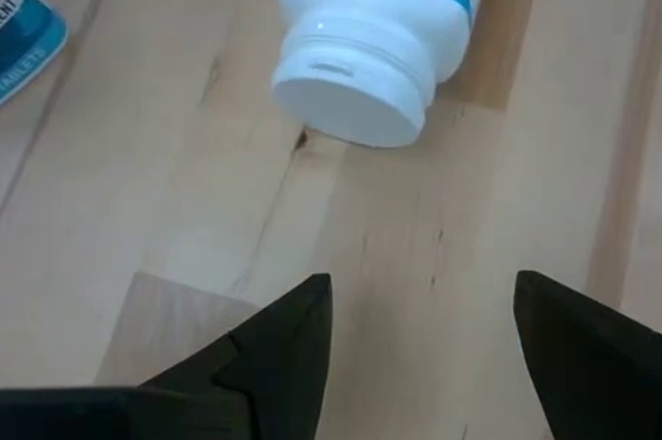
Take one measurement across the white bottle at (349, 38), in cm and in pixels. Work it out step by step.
Physical size ≈ 4.4 cm
Opposite edges: (286, 36), (467, 44)
Size in the image = √((467 - 286)² + (44 - 36)²) = 181 px
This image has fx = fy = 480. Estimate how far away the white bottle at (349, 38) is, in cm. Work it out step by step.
Distance from the camera = focal length · physical size / size in the image = 480 · 4.4 / 181 = 11.7 cm
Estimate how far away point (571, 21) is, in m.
0.151
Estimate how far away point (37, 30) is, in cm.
13.3
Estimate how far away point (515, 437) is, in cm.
12.9
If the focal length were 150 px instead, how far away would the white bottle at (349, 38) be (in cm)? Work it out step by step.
Distance from the camera = focal length · physical size / size in the image = 150 · 4.4 / 181 = 3.6 cm
